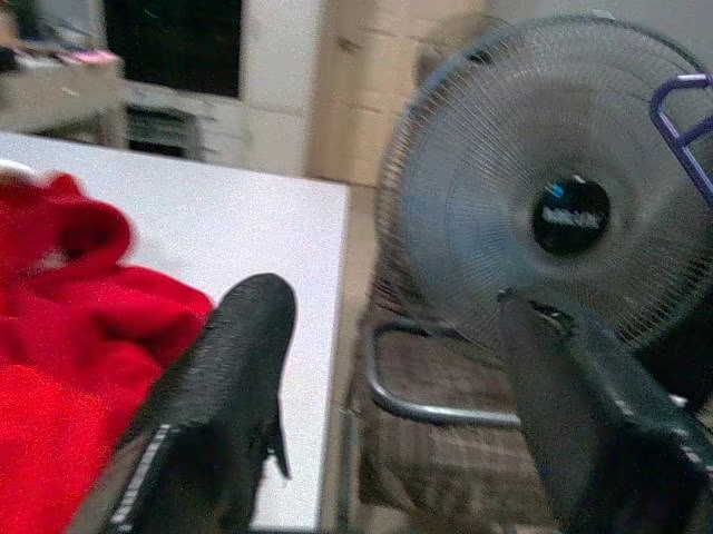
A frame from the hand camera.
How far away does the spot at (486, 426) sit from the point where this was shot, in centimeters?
63.6
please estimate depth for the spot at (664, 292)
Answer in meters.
0.579
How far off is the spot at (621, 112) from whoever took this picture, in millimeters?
519
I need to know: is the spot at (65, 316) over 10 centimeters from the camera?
yes
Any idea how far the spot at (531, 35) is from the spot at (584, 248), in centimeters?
25.7
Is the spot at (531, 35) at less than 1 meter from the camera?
yes
